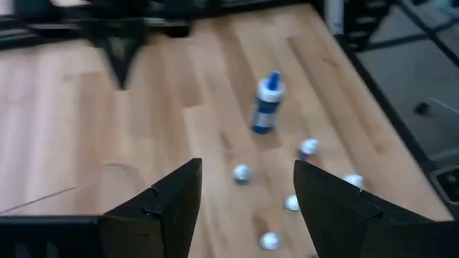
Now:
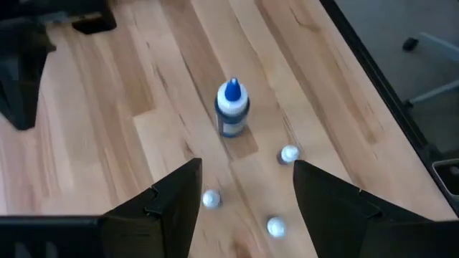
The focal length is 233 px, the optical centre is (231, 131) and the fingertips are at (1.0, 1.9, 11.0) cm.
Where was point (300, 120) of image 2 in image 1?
[319, 129]
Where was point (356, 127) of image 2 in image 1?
[367, 140]
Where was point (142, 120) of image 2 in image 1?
[190, 111]
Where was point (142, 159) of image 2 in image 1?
[185, 142]
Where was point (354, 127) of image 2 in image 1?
[365, 140]
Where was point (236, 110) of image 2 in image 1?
[273, 98]
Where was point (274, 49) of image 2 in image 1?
[301, 75]
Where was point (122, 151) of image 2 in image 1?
[171, 133]
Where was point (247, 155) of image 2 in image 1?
[272, 149]
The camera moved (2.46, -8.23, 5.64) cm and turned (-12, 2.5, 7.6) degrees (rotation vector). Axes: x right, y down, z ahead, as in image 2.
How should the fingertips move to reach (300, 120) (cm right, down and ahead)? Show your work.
In image 1: (319, 129)
Lens distortion: small
Without the rotation = (319, 129) rotated by (12, -2.5, -7.6) degrees = (306, 69)
Parallax in y = 69 - 120 = -51 px
Pixels from centre = 69 - 131 = -62 px
Depth = (focal length × move down - pixels from centre × move ahead) / parallax = (233 × (-8.23) - (-62) × 5.64) / (-51) = (-1917.59 - (-349.68)) / (-51) = -1567.91 / (-51) = 30.7 cm
Right of the camera = (x - centre x) × depth / focal length = (300 - 231) × 30.7 / 233 = 9.1 cm
Down from the camera = (y - centre y) × depth / focal length = (120 - 131) × 30.7 / 233 = -1.4 cm
Offset = (right, down, depth) - fingertips = (9.1, -1.4, 30.7) - (1.0, 1.9, 11.0) = (8.1, -3.3, 19.7) cm
Between the fingers? no
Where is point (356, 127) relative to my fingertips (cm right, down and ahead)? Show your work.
In image 1: (367, 140)
Lens distortion: small
Without the rotation = (367, 140) rotated by (12, -2.5, -7.6) degrees = (353, 74)
Parallax in y = 74 - 127 = -53 px
Pixels from centre = 74 - 131 = -57 px
Depth = (focal length × move down - pixels from centre × move ahead) / parallax = (233 × (-8.23) - (-57) × 5.64) / (-53) = (-1917.59 - (-321.48)) / (-53) = -1596.11 / (-53) = 30.1 cm
Right of the camera ≈ 16.3 cm
Down from the camera ≈ -0.4 cm
Offset = (right, down, depth) - fingertips = (16.3, -0.4, 30.1) - (1.0, 1.9, 11.0) = (15.3, -2.3, 19.1) cm
Between the fingers? no
